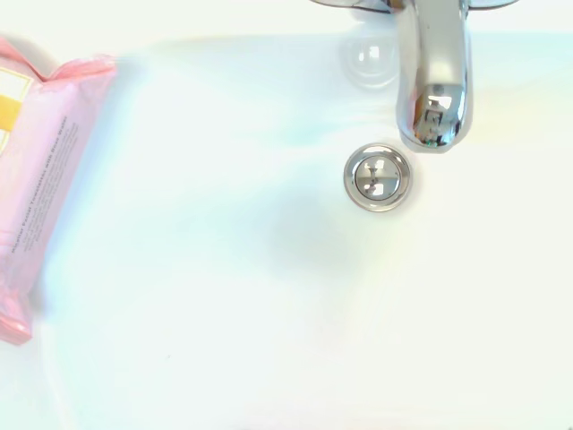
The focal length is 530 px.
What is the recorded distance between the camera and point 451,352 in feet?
1.07

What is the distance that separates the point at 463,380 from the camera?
0.32 meters

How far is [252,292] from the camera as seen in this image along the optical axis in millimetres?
330

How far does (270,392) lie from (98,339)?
0.11 metres

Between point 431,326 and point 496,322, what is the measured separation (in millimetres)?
38

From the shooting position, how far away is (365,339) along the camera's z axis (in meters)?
0.33

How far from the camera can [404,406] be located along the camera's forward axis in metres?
0.32

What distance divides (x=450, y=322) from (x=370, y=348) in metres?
0.05

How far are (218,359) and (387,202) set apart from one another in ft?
0.46

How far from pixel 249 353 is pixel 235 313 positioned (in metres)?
0.03

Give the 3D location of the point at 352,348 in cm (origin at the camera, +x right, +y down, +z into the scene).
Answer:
(3.5, 7.9, 32.7)

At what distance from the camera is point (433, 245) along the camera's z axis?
1.078 ft

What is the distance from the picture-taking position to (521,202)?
1.078 ft

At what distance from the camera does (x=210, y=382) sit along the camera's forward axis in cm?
32.8

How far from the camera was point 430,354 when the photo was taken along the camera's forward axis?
32.5 cm

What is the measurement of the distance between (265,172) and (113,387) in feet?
0.53

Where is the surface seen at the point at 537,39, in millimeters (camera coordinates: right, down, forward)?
(138, -101, 307)

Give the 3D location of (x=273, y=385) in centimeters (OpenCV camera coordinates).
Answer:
(-1.2, 10.2, 32.7)
